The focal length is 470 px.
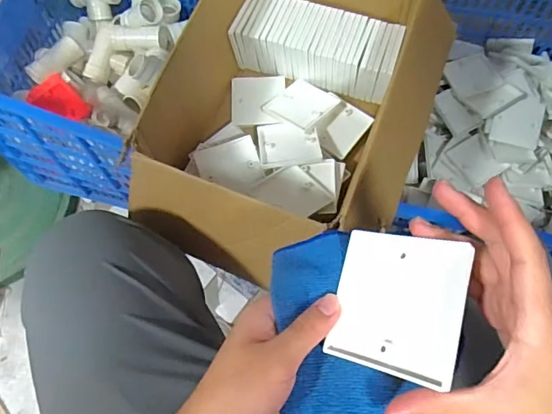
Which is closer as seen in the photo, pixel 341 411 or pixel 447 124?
pixel 341 411

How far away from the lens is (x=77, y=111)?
957 mm

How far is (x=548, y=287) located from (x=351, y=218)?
10.27 inches

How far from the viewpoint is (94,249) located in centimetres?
45.4

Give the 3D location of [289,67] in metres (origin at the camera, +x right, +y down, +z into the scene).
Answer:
(0.022, -0.213, 0.721)

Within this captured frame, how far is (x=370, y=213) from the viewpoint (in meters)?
0.519

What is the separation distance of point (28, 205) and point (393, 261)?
1.017m

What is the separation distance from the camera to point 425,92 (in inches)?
23.73

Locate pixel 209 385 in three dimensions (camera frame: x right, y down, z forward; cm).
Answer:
(-4.2, 11.4, 30.4)

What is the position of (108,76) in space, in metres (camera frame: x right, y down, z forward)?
(-0.360, -0.281, 1.025)

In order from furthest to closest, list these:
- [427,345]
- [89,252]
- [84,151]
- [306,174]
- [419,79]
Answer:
[84,151] → [306,174] → [419,79] → [89,252] → [427,345]

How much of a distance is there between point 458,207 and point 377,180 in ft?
0.813

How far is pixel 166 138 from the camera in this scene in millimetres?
607

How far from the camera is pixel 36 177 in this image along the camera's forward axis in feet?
3.442

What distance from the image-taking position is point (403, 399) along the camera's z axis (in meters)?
0.268

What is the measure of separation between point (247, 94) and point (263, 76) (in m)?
0.042

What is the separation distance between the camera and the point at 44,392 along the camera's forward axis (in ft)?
1.402

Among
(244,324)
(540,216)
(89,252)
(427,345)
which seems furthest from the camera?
(540,216)

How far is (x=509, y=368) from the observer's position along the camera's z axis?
0.836 feet

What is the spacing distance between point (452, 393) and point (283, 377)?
0.098m

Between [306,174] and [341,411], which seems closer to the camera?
[341,411]

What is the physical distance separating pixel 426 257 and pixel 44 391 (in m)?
0.355

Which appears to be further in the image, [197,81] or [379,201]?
[197,81]
